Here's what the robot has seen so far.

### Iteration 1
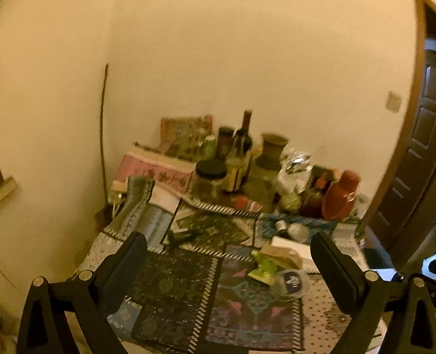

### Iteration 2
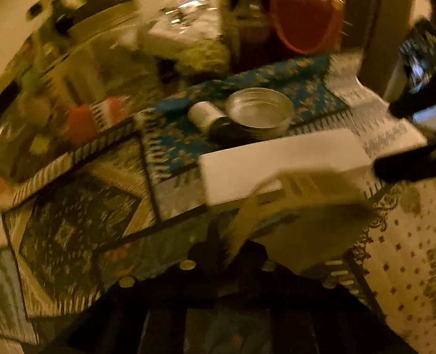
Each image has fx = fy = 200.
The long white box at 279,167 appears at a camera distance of 139 millimetres.
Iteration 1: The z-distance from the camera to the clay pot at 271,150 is 554 millimetres.
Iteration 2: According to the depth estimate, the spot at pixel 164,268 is 128 millimetres from the camera.
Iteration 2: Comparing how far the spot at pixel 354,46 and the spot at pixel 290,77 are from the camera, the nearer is the spot at pixel 290,77.
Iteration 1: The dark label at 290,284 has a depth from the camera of 346 millimetres.
